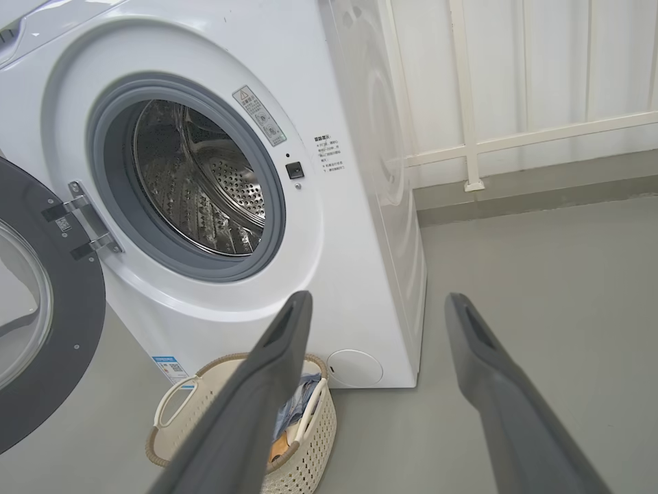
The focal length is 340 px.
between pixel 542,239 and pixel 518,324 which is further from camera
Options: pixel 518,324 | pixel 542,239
pixel 542,239
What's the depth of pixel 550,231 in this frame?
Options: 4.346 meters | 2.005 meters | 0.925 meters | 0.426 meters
0.925 meters
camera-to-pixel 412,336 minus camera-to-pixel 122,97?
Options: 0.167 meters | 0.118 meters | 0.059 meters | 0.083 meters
0.118 meters
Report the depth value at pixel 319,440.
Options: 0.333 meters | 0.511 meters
0.511 meters
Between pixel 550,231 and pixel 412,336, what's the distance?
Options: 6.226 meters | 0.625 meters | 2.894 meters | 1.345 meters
0.625 meters
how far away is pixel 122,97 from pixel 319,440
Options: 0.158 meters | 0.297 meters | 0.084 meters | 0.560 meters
0.560 meters
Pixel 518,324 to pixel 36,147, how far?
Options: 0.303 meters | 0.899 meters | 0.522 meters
0.899 meters
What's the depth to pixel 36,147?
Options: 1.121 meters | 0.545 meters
0.545 meters
